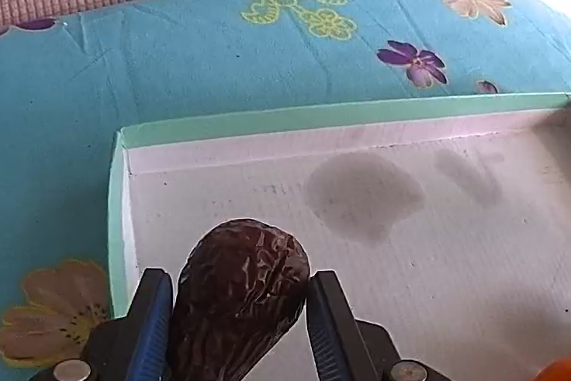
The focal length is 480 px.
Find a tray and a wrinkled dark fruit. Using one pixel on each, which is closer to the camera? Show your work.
Tray: pixel (460, 217), depth ≈ 21.9 cm
Wrinkled dark fruit: pixel (245, 276), depth ≈ 11.3 cm
Compare the depths: 11.3 < 21.9
Closer to the camera: wrinkled dark fruit
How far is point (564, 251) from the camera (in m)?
0.21
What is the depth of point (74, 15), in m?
0.30
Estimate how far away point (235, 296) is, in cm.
11.1
